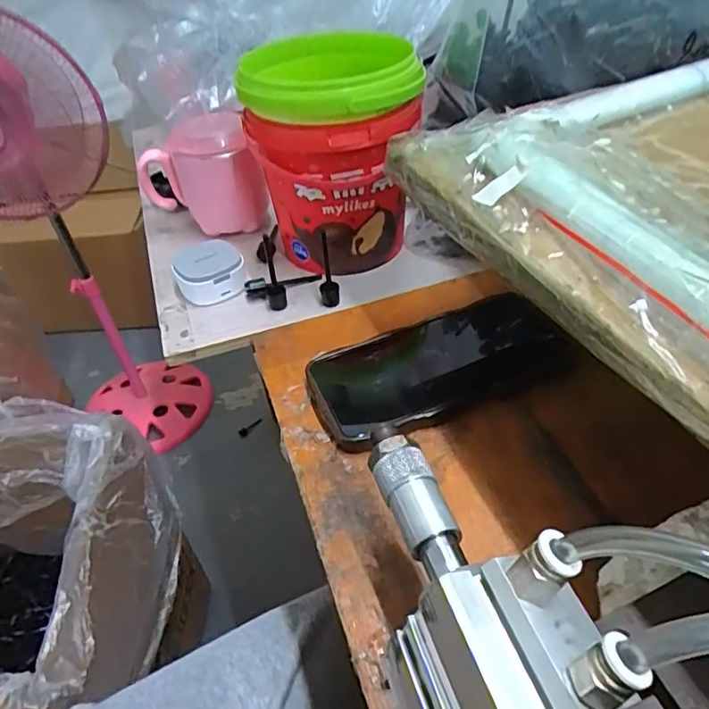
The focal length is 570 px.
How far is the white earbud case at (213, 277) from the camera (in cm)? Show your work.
Endpoints: (172, 272), (245, 272)
Physical span ≈ 6.1 cm
Span in the image = 245 − 172 = 73 px
Depth = focal length × physical span ÷ span in the image = 570 × 6.1 ÷ 73 = 47.6 cm
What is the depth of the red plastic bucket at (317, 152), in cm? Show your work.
Endpoints: (337, 32), (337, 276)
Physical span ≈ 19.7 cm
Span in the image = 276 − 32 = 244 px
Depth = focal length × physical span ÷ span in the image = 570 × 19.7 ÷ 244 = 46.0 cm
